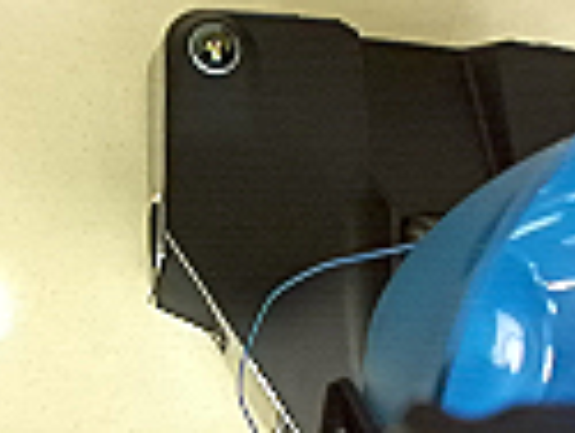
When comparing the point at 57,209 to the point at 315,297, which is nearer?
the point at 315,297

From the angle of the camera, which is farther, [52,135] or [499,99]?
[52,135]

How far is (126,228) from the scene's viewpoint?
2.319ft

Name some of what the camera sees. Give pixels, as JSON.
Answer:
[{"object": "bright blue bowl", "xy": [545, 287]}]

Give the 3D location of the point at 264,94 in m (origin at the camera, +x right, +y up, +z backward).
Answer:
(-0.025, 0.134, -0.459)

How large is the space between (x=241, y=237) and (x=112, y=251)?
1.234ft

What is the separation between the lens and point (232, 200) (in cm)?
42.8

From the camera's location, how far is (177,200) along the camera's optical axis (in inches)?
16.48

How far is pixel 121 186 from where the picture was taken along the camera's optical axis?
707 millimetres

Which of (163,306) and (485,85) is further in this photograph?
(485,85)

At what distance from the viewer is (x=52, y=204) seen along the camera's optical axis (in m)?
0.686

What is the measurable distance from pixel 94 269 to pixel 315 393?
1.523 ft

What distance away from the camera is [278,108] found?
0.459 m

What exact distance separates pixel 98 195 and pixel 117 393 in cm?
33.3

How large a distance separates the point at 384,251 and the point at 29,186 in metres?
0.587

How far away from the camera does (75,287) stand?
2.261 feet

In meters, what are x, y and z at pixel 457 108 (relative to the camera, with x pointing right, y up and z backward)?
(0.228, 0.145, -0.560)

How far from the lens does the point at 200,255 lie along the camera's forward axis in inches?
16.17
